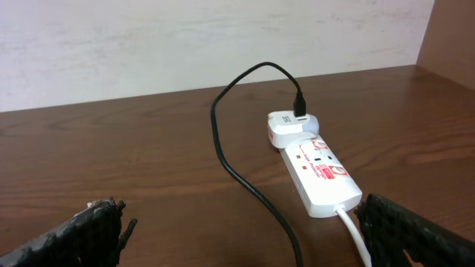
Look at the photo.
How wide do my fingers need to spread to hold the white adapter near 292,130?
about 6.9 centimeters

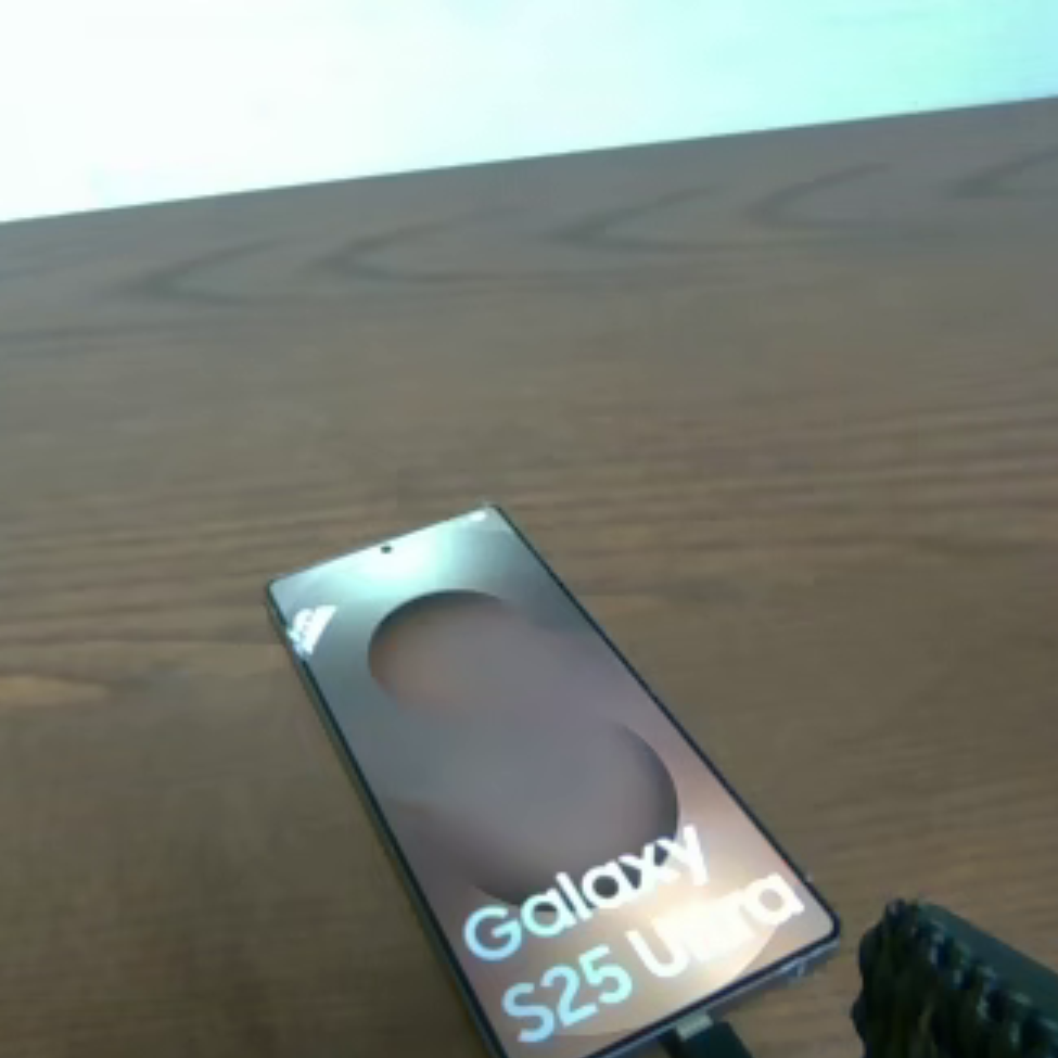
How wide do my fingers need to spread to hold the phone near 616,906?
about 7.7 centimeters

